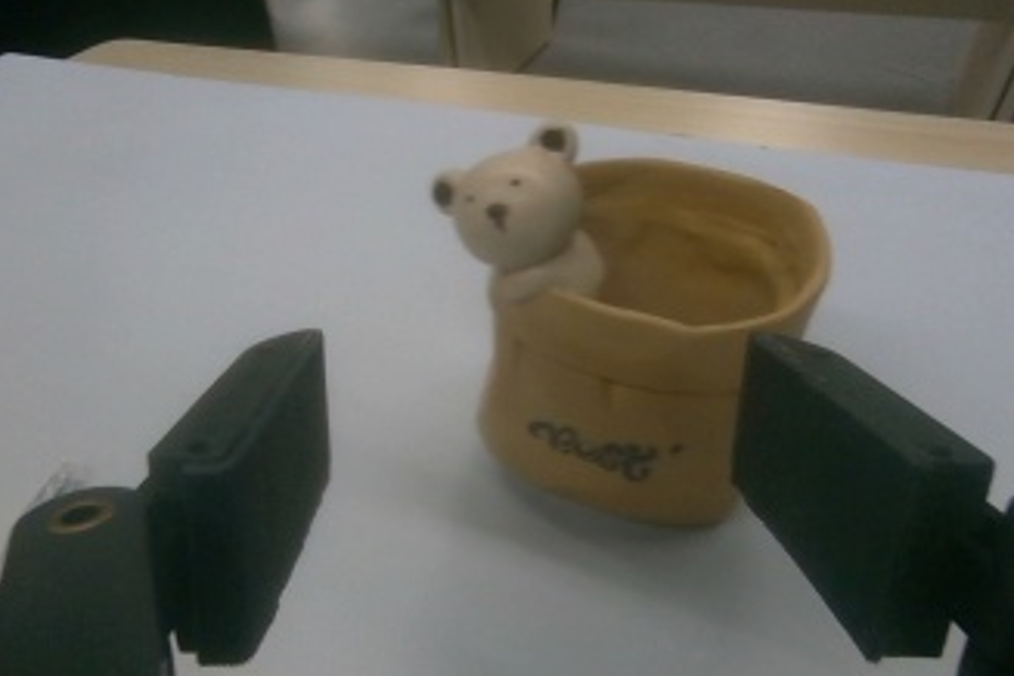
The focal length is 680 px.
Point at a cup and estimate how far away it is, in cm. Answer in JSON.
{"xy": [652, 361], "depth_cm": 14.5}
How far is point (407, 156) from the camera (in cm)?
35.9
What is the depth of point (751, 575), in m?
0.17
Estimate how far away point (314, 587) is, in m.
0.18
